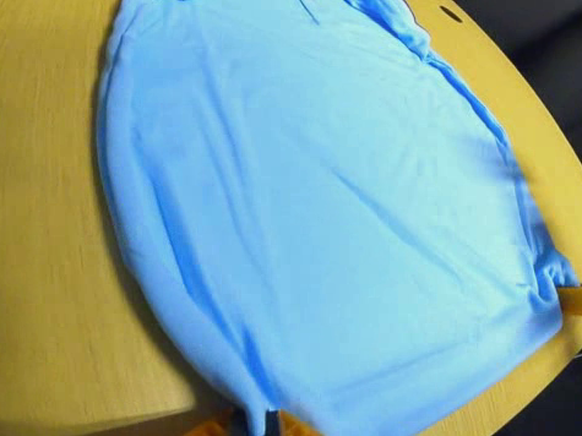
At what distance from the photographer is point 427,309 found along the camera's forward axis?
0.208 meters

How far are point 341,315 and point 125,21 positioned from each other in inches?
9.08

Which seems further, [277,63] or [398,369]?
[277,63]

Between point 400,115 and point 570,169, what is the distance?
1.453ft

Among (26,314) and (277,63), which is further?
(277,63)

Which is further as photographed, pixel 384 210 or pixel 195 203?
pixel 384 210

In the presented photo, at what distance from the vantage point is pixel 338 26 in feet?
1.087

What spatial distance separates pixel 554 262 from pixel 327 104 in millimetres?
265

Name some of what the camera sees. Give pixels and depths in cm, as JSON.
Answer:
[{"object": "light blue polo shirt", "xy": [310, 199], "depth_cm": 20.3}]

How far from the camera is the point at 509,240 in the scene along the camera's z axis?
0.292 metres

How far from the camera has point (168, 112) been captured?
0.611 ft

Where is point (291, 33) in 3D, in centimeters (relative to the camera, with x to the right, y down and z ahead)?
(0.2, -16.6, 28.3)

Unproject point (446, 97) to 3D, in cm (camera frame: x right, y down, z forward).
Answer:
(15.7, -14.0, 36.2)

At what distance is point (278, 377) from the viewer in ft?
0.479

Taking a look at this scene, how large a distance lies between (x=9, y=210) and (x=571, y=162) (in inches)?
29.44

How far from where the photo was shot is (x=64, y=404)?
104 millimetres

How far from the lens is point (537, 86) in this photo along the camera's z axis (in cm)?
75.3

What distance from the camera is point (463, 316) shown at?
221 millimetres
